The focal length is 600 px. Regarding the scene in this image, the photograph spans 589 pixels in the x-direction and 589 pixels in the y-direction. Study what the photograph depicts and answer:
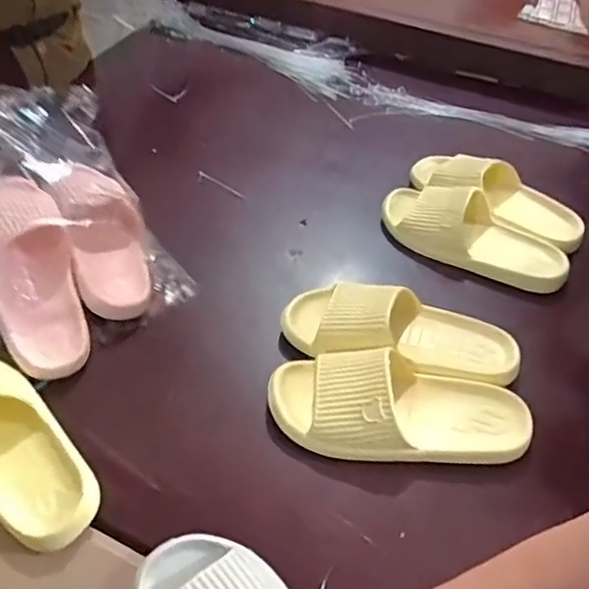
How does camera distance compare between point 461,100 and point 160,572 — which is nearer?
point 160,572

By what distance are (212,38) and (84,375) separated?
0.807 meters

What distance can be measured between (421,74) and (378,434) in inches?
29.93

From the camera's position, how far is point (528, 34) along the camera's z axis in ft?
3.401

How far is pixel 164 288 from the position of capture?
0.768 m

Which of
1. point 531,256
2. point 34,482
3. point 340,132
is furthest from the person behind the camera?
point 340,132

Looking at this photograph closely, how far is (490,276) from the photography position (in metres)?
0.758

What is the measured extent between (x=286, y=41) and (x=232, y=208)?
1.729ft

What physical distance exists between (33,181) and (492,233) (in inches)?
23.37

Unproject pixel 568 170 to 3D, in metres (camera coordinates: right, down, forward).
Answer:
(0.452, -0.205, 0.981)

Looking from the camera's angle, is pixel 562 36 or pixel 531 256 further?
pixel 562 36

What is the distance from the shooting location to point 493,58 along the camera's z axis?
3.401ft

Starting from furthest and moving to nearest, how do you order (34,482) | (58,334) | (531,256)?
(531,256), (58,334), (34,482)

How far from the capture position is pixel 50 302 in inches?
26.15

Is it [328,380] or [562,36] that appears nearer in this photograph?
[328,380]

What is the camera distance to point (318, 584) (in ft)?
1.728

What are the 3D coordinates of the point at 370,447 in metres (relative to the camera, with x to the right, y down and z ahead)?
(0.074, 0.150, 0.592)

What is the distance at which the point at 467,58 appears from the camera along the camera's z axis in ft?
3.497

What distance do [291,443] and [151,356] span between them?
0.656 feet

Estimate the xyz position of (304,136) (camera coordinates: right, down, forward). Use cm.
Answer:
(1.6, -25.6, 95.4)

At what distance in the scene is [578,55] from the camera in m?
0.998

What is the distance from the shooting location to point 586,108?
1011 millimetres

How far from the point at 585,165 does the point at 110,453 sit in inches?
32.79
